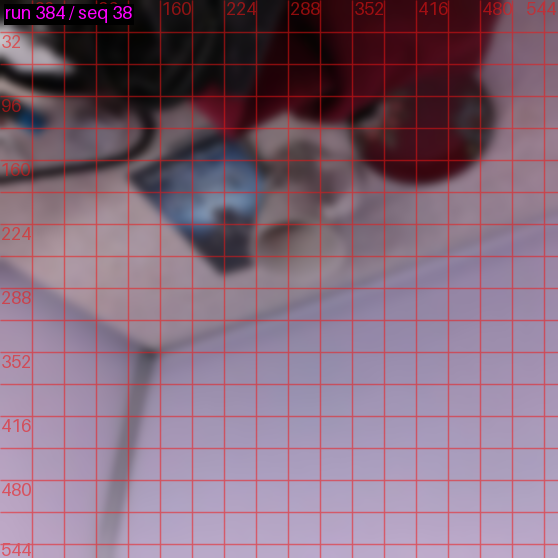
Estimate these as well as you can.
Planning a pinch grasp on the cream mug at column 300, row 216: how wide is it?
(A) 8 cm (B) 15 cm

(A) 8 cm

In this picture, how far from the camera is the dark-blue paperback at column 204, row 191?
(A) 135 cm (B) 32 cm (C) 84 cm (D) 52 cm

(D) 52 cm

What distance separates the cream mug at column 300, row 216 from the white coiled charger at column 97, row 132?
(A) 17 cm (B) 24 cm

(B) 24 cm

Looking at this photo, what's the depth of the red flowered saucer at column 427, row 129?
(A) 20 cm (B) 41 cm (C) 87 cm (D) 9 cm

(B) 41 cm

